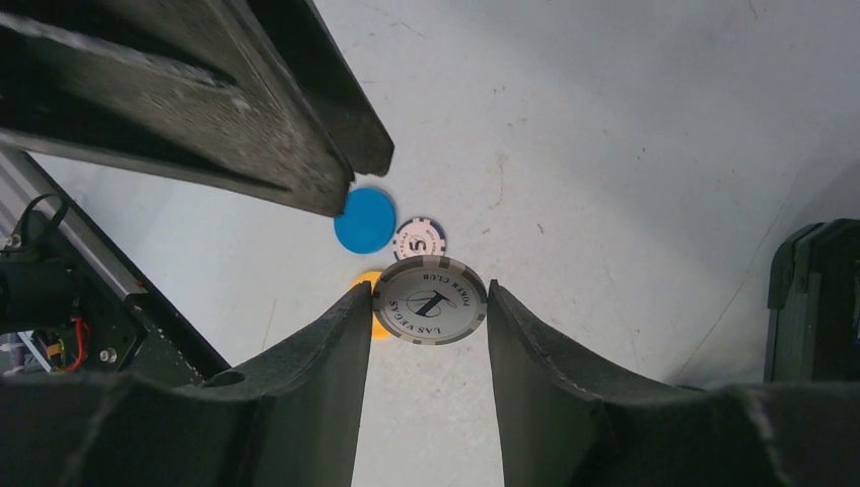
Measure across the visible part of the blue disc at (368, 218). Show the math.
Physical size ~ 5.0 cm
Edges: (351, 251), (382, 193)
Size in the image = sqrt((382 - 351)**2 + (251 - 193)**2) = 66 px
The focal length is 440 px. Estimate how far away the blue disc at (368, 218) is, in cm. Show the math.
Depth = focal length * physical size / size in the image = 440 * 5.0 / 66 = 33.3 cm
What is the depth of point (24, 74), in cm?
9.3
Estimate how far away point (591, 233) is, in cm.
28.7
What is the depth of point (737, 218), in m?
0.26
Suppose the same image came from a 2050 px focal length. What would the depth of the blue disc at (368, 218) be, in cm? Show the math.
Depth = focal length * physical size / size in the image = 2050 * 5.0 / 66 = 155.3 cm
